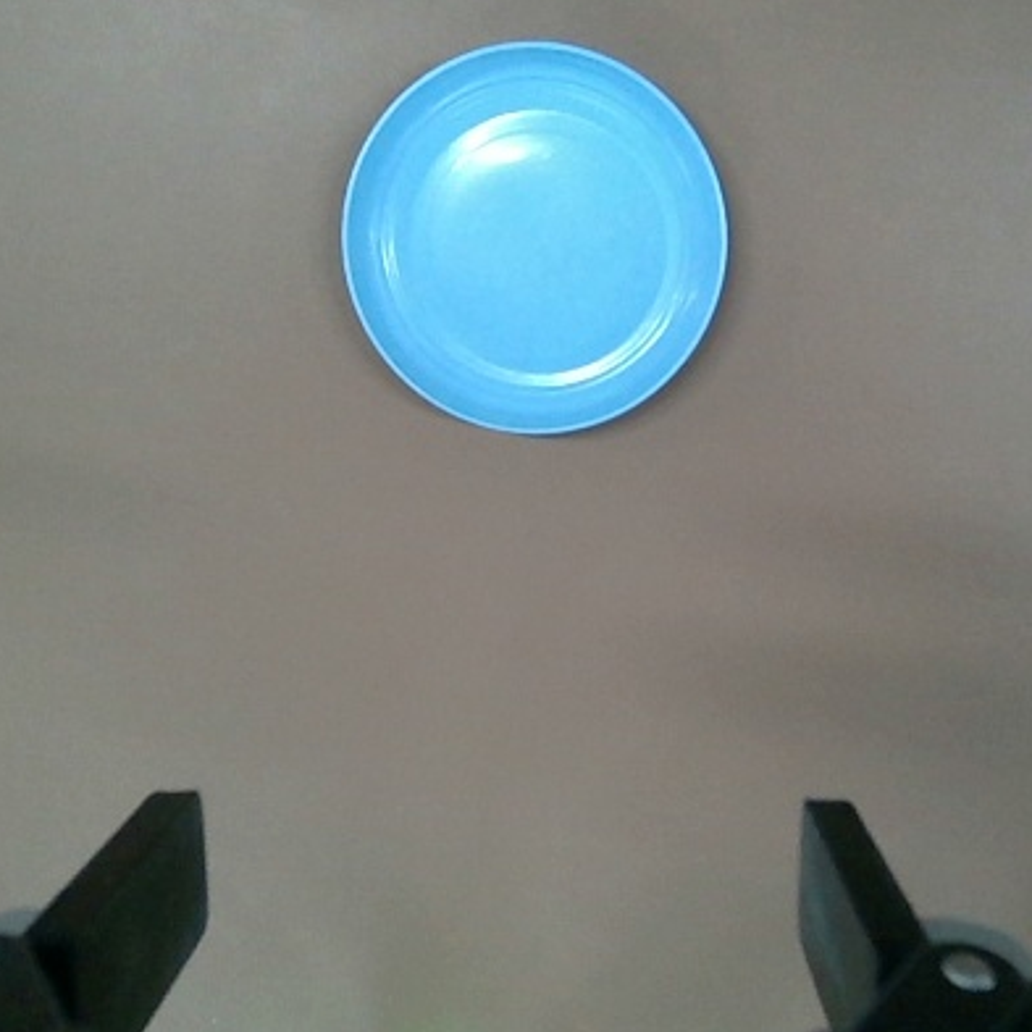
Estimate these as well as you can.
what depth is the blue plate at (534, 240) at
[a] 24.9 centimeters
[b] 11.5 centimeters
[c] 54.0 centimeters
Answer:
[c]
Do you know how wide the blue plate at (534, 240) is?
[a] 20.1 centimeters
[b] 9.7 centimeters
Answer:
[a]
